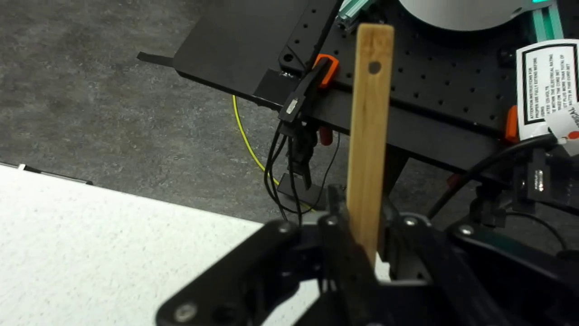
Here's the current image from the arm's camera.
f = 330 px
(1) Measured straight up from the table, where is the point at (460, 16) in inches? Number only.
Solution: 0.0
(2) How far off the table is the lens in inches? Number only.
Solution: 11.3
